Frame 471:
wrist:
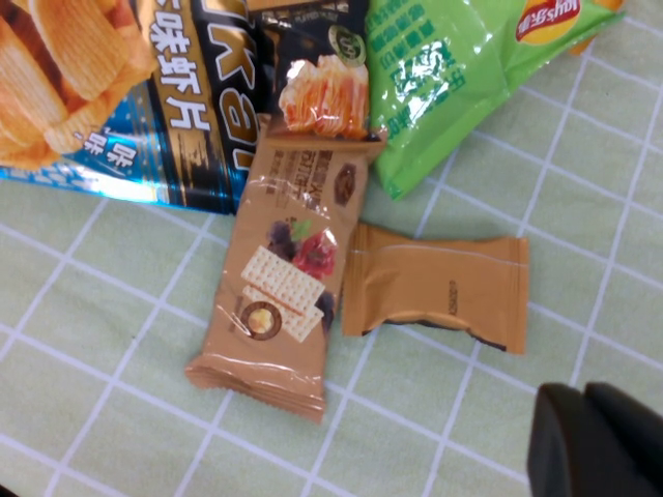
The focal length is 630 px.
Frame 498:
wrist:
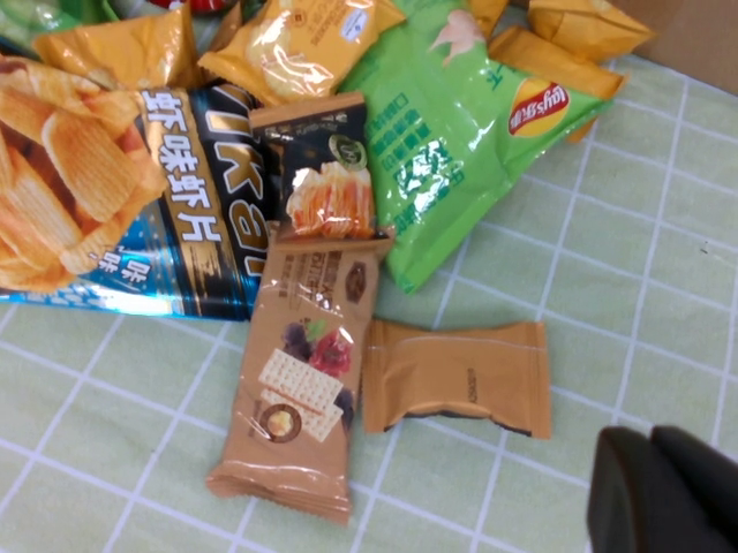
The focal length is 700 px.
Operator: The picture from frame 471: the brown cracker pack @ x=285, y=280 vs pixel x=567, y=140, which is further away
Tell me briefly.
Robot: Pixel x=567, y=140.
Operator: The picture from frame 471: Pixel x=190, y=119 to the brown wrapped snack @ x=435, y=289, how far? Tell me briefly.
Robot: My estimate is 0.133 meters.
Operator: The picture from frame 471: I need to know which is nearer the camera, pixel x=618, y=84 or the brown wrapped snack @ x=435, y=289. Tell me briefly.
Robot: The brown wrapped snack @ x=435, y=289, by the look of it.
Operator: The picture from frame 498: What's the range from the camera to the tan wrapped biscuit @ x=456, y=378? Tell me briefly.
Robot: The depth is 0.306 meters.
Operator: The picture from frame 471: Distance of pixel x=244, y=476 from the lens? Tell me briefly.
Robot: 0.261 meters or so.
